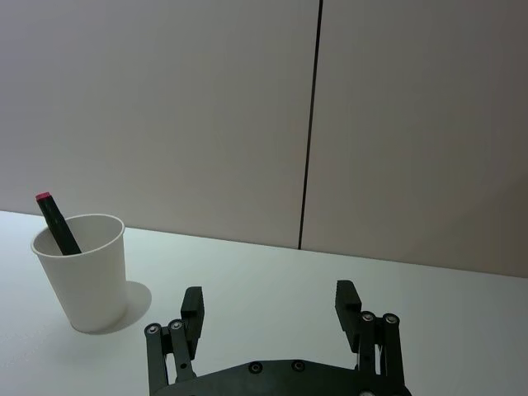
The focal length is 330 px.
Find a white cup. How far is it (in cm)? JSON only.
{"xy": [88, 280], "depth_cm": 32.4}
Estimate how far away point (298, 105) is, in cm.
43.6
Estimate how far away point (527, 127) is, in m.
0.389
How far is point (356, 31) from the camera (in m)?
0.385
